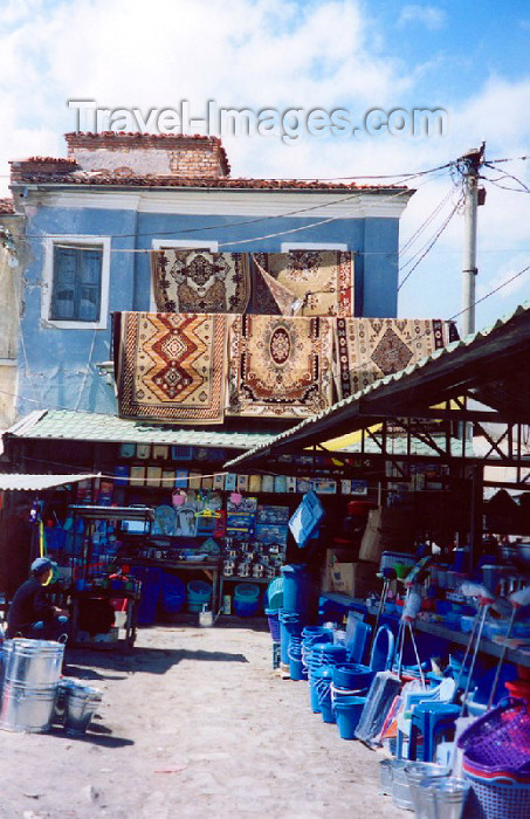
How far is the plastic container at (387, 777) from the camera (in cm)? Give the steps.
Edge pixels: (386, 758), (385, 795)
Real size ≈ 27.2 cm
Size in pixels = √((386 - 385)² + (795 - 758)²) = 37 px
Focal length ≈ 860 px
Distance from the camera = focal length × real size / size in pixels = 860 × 27.2 / 37 = 632.2 cm
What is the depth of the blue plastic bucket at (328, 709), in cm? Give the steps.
Edge pixels: (325, 698), (330, 724)
Real size ≈ 26.3 cm
Size in pixels = √((330 - 325)² + (724 - 698)²) = 26 px
Distance from the camera = focal length × real size / size in pixels = 860 × 26.3 / 26 = 869.9 cm
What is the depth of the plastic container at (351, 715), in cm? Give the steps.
Edge pixels: (355, 695), (345, 740)
Real size ≈ 42.1 cm
Size in pixels = √((355 - 345)² + (740 - 695)²) = 46 px
Distance from the camera = focal length × real size / size in pixels = 860 × 42.1 / 46 = 787.1 cm
